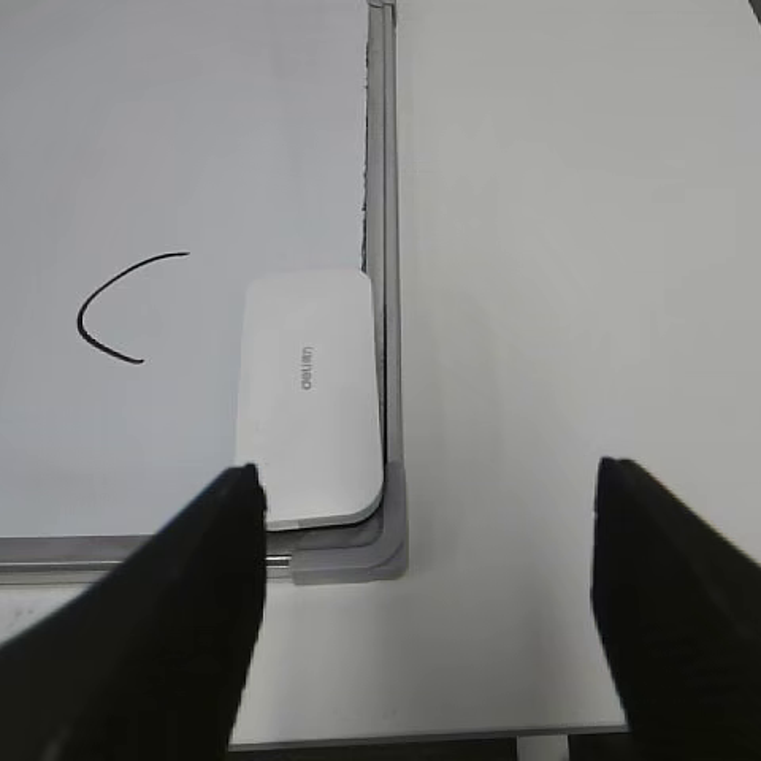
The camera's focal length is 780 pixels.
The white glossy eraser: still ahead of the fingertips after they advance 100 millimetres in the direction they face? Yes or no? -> yes
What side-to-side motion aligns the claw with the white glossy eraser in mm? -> left by 48 millimetres
